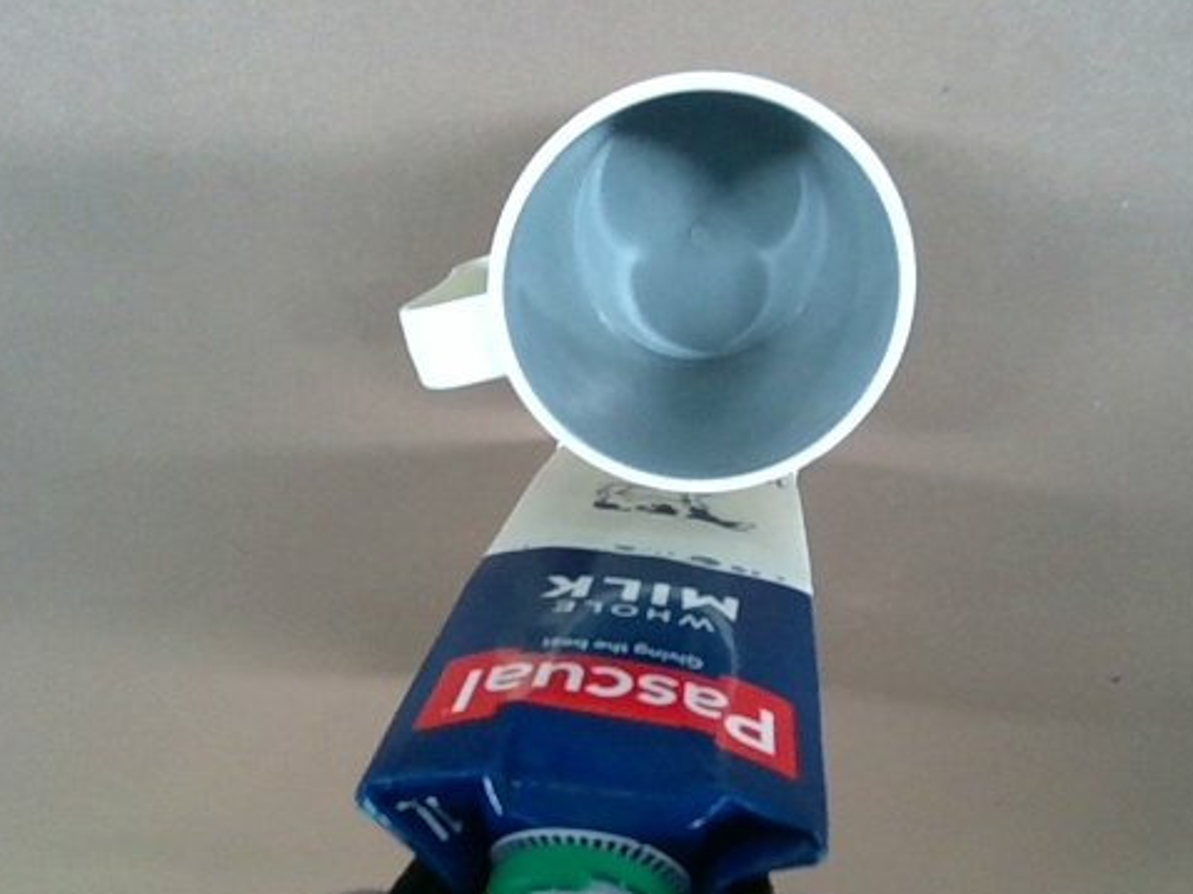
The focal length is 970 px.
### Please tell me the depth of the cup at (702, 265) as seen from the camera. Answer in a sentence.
The cup at (702, 265) is at a depth of 0.273 m.

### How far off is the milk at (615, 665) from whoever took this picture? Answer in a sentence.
The distance between the lens and the milk at (615, 665) is 0.141 m.

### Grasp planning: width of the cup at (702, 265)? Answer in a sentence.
To fit around the cup at (702, 265), the fingers should spread 0.081 m.

